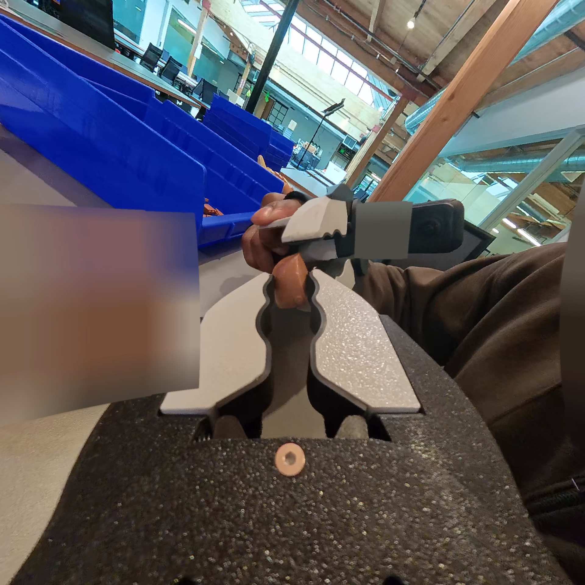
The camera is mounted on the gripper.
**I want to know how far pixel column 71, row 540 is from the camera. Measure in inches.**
1.7in

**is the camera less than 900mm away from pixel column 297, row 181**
no

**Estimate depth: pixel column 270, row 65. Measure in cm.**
130.0cm

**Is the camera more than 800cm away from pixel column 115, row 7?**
no

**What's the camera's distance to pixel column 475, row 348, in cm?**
29.8cm

